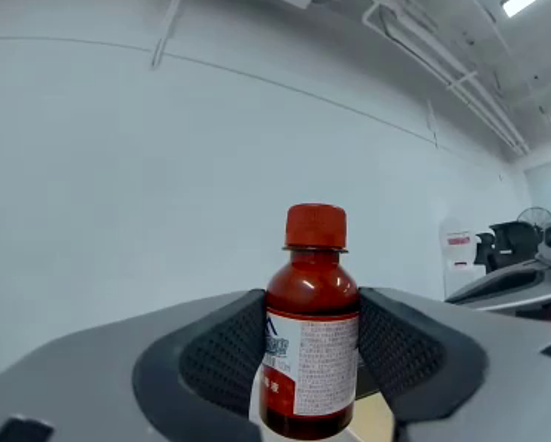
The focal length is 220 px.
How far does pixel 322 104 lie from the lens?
1.354 meters

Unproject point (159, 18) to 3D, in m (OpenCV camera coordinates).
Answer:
(-0.775, -1.182, 0.975)

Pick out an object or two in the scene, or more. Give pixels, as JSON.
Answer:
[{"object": "small bottle", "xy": [310, 349]}]

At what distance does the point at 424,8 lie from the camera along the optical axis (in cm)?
138.9

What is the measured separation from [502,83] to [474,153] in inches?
62.46

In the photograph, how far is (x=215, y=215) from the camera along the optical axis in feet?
3.374

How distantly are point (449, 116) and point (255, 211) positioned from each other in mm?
2914

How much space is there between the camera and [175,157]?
985mm

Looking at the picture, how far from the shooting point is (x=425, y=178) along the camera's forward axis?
1711mm

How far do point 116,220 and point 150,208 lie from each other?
0.497 ft

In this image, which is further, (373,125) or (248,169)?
(373,125)

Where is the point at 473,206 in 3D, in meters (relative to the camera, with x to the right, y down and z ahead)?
(2.345, -0.076, 2.067)

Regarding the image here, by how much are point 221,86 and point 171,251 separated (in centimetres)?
89.1

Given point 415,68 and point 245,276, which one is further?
point 415,68

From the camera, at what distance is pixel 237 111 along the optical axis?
1123mm

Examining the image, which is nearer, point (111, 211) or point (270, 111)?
point (111, 211)

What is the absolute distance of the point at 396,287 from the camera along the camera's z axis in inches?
55.15

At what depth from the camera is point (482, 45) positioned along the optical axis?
5.276 feet
